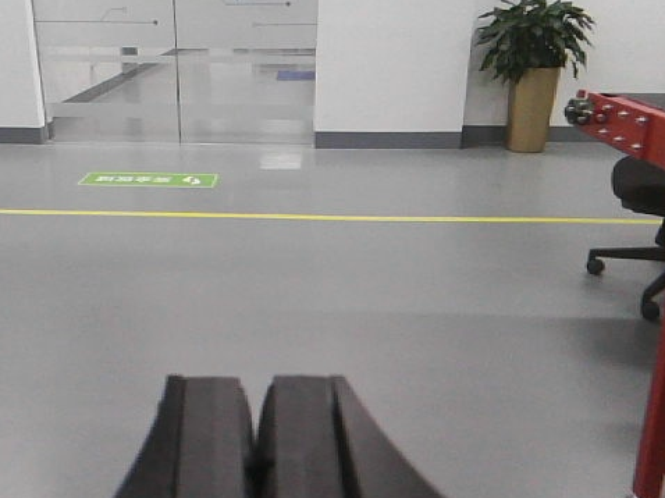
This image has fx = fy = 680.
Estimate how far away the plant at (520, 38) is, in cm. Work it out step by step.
Real size ≈ 66.6 cm
Endpoints: (479, 36), (589, 42)
Size in the image = √((589 − 479)² + (42 − 36)²) = 110 px
Distance from the camera = focal length × real size / size in the image = 680 × 66.6 / 110 = 411.7 cm
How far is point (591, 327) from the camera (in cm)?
212.8
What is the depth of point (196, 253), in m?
2.741
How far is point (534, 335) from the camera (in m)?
2.084
